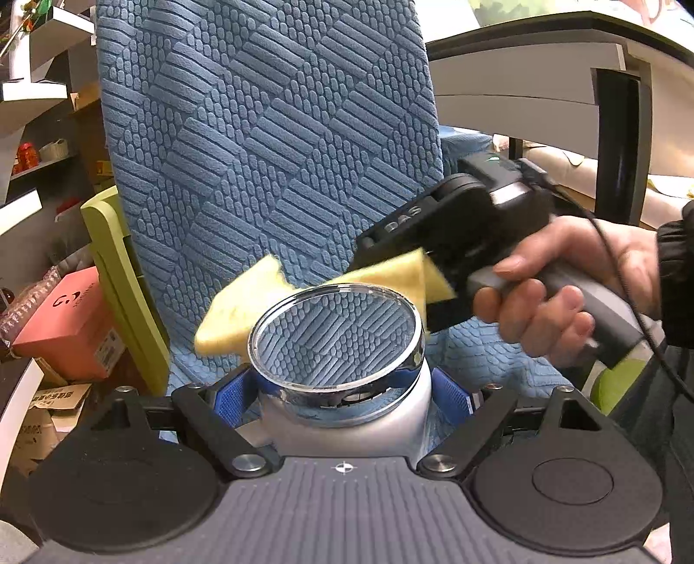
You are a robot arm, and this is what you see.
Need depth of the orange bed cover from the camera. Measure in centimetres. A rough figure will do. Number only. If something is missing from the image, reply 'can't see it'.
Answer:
can't see it
What depth would a depth sensor at the camera report for point <282, 262>? Measure in centimetres. A rough figure will do. Number only.
Answer:
33
Tell me how far it is between point <385, 127> and the blue textured chair cover at <269, 143>. Measure in centimetres. A rough figure will do. Number only. If something is missing from the image, reply 'can't see it'.
Answer:
12
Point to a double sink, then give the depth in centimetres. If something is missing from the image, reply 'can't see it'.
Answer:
can't see it
For the pink box and point <350, 215>, whose distance to the camera is larger? If something is missing from the image, reply 'can't see it'.
Answer:
pink box
